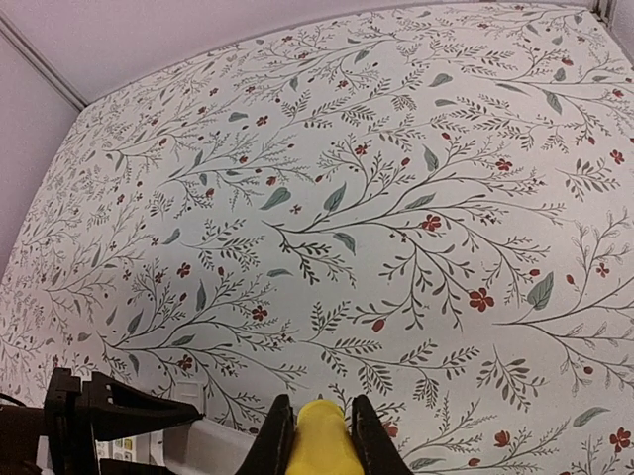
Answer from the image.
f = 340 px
- What depth would a depth sensor at the camera report for pixel (68, 62)? Tell me briefly.
- Depth: 59.5cm.
- What's the range from the camera to pixel (385, 274)? Answer in a sentence.
- The camera is 26.2cm from pixel (385, 274).
- Of the two, pixel (100, 60) and pixel (472, 330), which one is farther back? Answer in a sentence.
- It would be pixel (100, 60).
- Check: pixel (439, 128) nearer than 53cm to camera? True or false?
- true
- Need depth of pixel (466, 305) from the camera. Tell me briefly.
- 23.0cm, roughly.
- Is the gap between the camera and pixel (288, 224) smaller than 60cm? True or false?
- true
